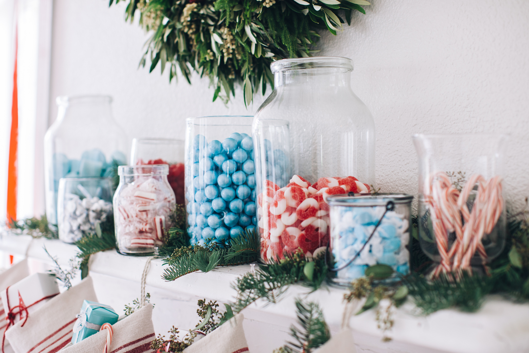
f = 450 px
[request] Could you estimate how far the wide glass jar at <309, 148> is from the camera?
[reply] 641 mm.
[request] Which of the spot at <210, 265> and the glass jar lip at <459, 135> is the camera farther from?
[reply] The spot at <210, 265>.
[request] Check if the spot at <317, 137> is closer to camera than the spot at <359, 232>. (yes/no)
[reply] No.
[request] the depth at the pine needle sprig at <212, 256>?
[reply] 642 mm.
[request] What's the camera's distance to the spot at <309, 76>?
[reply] 664 mm.
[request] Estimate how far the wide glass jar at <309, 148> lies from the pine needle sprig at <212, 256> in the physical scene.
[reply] 207 mm.
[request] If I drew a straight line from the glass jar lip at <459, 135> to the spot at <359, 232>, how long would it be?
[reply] 170 mm.
